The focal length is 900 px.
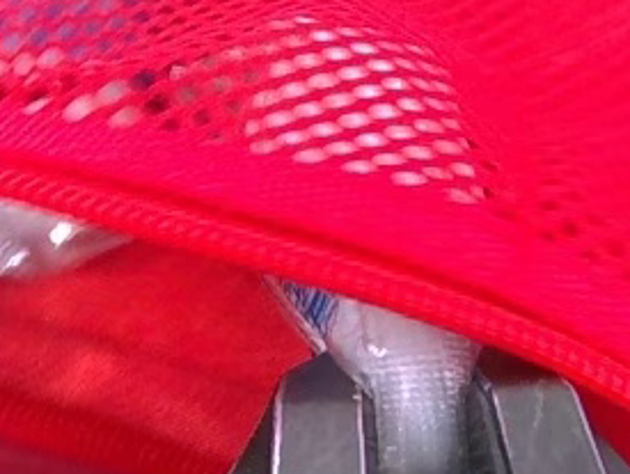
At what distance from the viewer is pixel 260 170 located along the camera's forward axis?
0.288ft

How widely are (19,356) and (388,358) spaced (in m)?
0.064

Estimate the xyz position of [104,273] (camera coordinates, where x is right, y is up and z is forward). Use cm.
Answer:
(-2.8, -0.5, 11.8)

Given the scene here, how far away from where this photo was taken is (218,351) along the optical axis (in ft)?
0.378

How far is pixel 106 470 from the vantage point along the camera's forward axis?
0.382 feet

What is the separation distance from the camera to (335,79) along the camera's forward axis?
0.103 m

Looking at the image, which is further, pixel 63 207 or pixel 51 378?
pixel 51 378

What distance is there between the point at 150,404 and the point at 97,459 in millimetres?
10

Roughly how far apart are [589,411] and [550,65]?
54 mm

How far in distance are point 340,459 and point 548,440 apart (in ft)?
0.054

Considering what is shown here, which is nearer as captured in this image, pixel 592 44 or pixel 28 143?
pixel 28 143

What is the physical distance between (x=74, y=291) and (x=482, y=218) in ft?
0.187

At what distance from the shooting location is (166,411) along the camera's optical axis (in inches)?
4.60

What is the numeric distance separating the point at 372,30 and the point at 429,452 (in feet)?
0.193

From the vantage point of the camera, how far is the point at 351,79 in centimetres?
10.3

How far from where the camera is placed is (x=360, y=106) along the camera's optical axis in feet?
0.324

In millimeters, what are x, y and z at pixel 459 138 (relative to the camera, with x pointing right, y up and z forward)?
(16, 11, 101)

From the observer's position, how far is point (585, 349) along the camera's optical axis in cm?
7.9

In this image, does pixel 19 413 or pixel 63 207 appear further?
pixel 19 413

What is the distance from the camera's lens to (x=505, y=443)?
6.9 centimetres

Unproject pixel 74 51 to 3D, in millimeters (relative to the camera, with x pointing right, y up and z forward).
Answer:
(-32, 25, 121)
